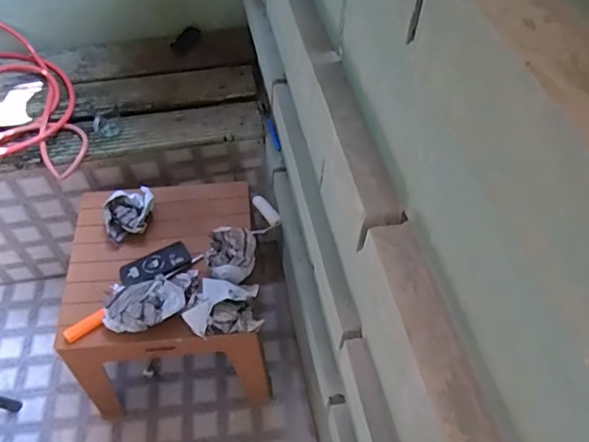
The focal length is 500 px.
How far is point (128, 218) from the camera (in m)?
1.254
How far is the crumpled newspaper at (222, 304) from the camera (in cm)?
112.2
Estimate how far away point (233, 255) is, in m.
1.128
